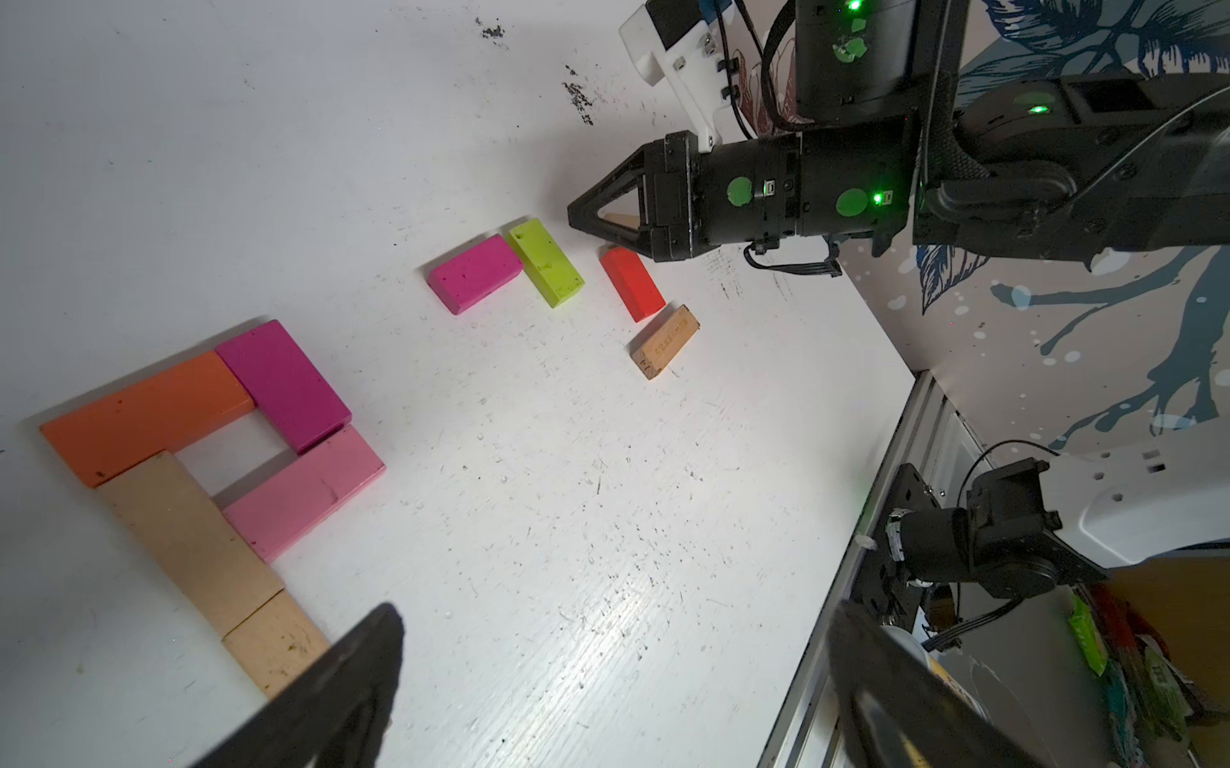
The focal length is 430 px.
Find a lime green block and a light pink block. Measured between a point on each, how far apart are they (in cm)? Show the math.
Lime green block: at (548, 267), depth: about 32.1 cm
Light pink block: at (288, 505), depth: about 19.9 cm
Difference in the image plane: about 16.7 cm
Depth difference = 32.1 - 19.9 = 12.2 cm
Distance = sqrt(difference in the image plane^2 + depth difference^2) = sqrt(16.7^2 + 12.2^2) = 20.7 cm
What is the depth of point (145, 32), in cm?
24.7
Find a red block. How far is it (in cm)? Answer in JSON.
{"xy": [638, 281], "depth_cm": 36.8}
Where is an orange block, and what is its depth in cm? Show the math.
Pixel: (160, 414)
Opposite edges: (133, 385), (162, 450)
Size in the image = sqrt((162 - 133)^2 + (450 - 385)^2) = 71 px
Physical size: about 3.0 cm
Distance = focal length * physical size / size in the image = 430 * 3.0 / 71 = 18.2 cm
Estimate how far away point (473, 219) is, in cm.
31.9
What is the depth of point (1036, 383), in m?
0.555
